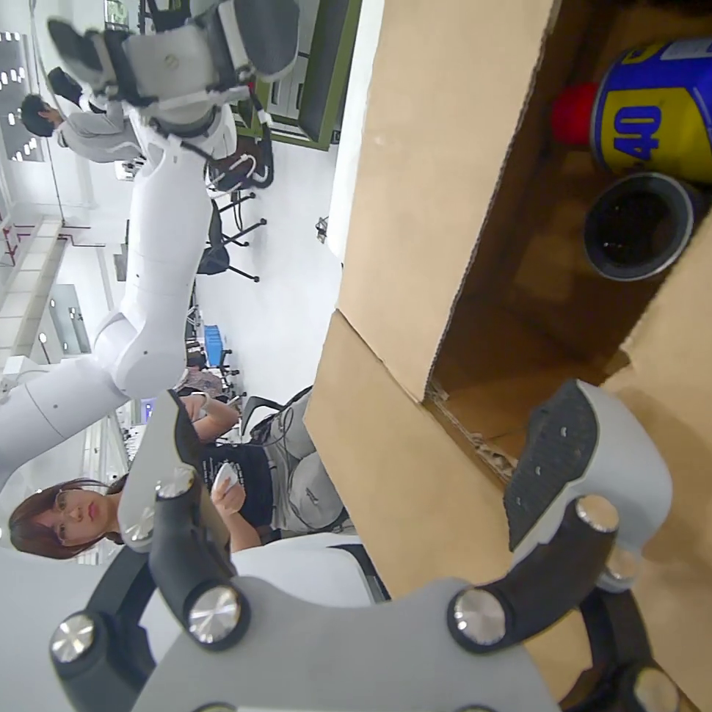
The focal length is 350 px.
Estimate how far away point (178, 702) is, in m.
0.048
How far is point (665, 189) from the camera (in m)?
0.147
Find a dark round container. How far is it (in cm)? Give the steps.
Position in the image: (640, 226)
Endpoints: (610, 279), (664, 174)
Span in pixels = sqrt((664 - 610)**2 + (279 - 174)**2) = 118 px
True span ~ 5.1 cm
Distance from the camera = focal length * true span / span in pixels = 350 * 5.1 / 118 = 15.1 cm
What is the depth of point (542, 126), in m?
0.246
